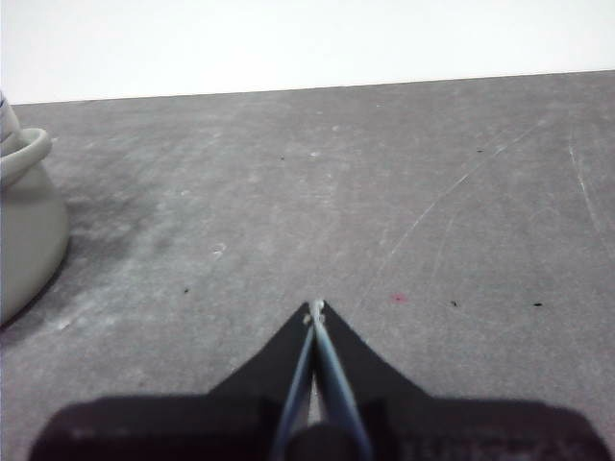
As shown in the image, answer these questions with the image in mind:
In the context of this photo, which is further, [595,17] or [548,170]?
[595,17]

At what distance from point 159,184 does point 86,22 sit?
446mm

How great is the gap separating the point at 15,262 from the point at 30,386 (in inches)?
3.29

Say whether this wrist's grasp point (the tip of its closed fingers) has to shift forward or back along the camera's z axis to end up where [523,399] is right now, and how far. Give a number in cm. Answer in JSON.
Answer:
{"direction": "forward", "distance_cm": 9.7}

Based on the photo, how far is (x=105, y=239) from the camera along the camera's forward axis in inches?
15.76

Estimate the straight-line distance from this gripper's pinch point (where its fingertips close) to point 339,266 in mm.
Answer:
204

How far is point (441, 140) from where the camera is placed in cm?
51.2

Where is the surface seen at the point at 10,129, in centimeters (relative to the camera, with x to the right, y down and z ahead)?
(-21.1, -6.9, 30.0)

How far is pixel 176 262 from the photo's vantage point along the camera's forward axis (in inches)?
14.23

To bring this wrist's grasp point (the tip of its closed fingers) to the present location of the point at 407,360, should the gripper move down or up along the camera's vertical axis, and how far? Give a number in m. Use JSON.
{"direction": "down", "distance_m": 0.052}

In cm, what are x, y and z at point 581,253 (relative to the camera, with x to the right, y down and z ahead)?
(19.7, 1.8, 32.1)

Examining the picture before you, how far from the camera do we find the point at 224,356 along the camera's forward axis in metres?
0.27

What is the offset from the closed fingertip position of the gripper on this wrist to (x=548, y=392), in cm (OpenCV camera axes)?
(12.4, 6.1, 9.8)

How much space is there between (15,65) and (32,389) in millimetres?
761

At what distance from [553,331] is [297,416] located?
0.22 metres

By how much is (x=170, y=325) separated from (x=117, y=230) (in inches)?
6.09

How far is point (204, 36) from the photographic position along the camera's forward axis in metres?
0.73

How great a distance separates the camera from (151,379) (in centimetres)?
26.4

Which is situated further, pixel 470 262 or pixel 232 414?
pixel 470 262

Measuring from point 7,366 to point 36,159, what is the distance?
13.6 centimetres

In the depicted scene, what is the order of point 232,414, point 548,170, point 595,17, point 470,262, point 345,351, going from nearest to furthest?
point 232,414, point 345,351, point 470,262, point 548,170, point 595,17

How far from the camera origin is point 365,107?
64.2cm

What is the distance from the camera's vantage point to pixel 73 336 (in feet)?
0.99

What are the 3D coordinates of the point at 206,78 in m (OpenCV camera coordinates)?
(-0.192, -0.266, 0.766)

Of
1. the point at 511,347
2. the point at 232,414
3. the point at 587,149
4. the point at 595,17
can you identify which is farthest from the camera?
the point at 595,17

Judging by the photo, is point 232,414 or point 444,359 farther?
point 444,359

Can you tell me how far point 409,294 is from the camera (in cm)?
30.3
